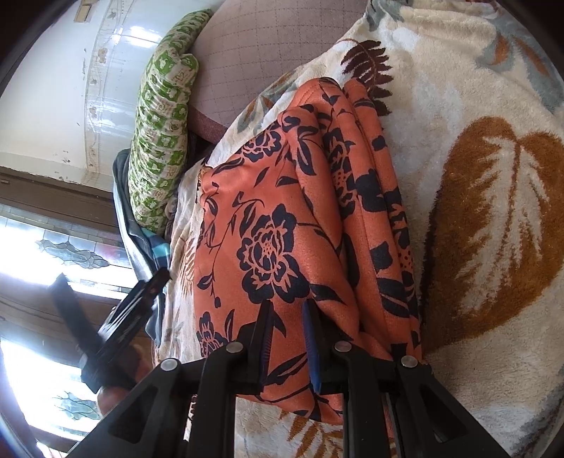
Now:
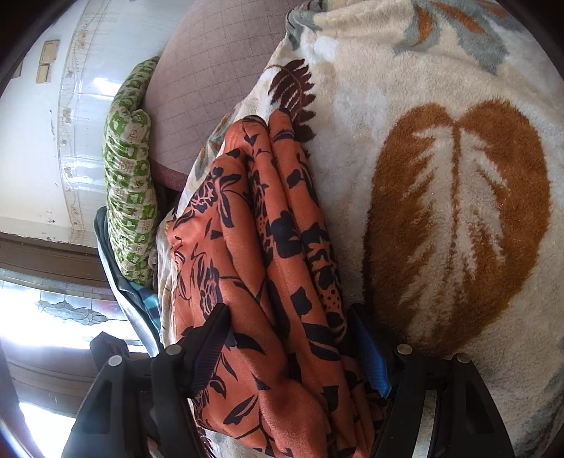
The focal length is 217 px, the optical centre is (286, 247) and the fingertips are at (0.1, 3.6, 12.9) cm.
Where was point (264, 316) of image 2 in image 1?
[341, 267]
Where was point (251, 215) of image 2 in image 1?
[328, 168]
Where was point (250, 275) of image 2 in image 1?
[331, 225]
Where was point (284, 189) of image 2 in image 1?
[368, 150]
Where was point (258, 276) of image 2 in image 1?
[337, 227]
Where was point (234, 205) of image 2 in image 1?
[315, 155]
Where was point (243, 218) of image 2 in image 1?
[324, 169]
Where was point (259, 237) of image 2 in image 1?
[336, 191]
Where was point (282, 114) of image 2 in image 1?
[360, 84]
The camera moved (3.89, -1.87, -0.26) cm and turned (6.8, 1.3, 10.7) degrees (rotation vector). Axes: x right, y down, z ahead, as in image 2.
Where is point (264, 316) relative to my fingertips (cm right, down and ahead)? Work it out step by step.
Match in image 1: (341, 267)
Lens distortion: small
Without the rotation = (341, 267) rotated by (-6.8, -1.3, -10.7) degrees = (342, 283)
Disparity in x = 342 - 264 = 78 px
Pixels from centre = 342 - 286 = 56 px
Depth = (focal length * move right - pixels from centre * move ahead) / disparity = (217 * 3.89 - 56 * (-0.26)) / 78 = (844.13 - (-14.56)) / 78 = 858.69 / 78 = 11.0 cm
Right of the camera = (x - centre x) * depth / focal length = (264 - 286) * 11.0 / 217 = -1.1 cm
Down from the camera = (y - centre y) * depth / focal length = (316 - 247) * 11.0 / 217 = 3.5 cm
From the fingertips = (right, down, depth) - fingertips = (-1.1, 3.5, 11.0) - (0.1, 3.6, 12.9) = (-1.2, -0.1, -1.9) cm
Would the fingertips close on that exact spot? yes
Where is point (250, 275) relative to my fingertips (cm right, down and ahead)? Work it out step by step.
Match in image 1: (331, 225)
Lens distortion: small
Without the rotation = (331, 225) rotated by (-6.8, -1.3, -10.7) degrees = (323, 243)
Disparity in x = 323 - 250 = 73 px
Pixels from centre = 323 - 286 = 37 px
Depth = (focal length * move right - pixels from centre * move ahead) / disparity = (217 * 3.89 - 37 * (-0.26)) / 73 = (844.13 - (-9.62)) / 73 = 853.75 / 73 = 11.7 cm
Right of the camera = (x - centre x) * depth / focal length = (250 - 286) * 11.7 / 217 = -1.9 cm
Down from the camera = (y - centre y) * depth / focal length = (275 - 247) * 11.7 / 217 = 1.5 cm
From the fingertips = (right, down, depth) - fingertips = (-1.9, 1.5, 11.7) - (0.1, 3.6, 12.9) = (-2.0, -2.1, -1.2) cm
Would the fingertips close on that exact spot? no
